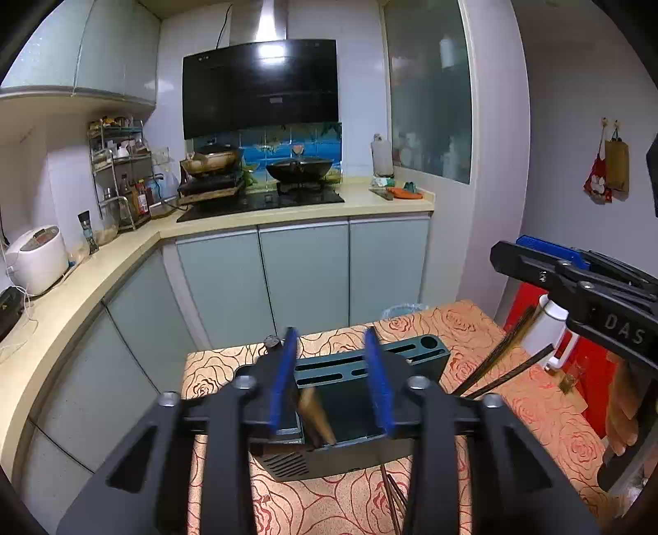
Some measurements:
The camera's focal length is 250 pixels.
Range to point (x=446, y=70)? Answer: Looks like 68.0 cm.
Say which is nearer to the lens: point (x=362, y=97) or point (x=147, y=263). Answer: Closer: point (x=147, y=263)
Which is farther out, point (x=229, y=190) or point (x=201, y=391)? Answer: Point (x=229, y=190) is more distant.
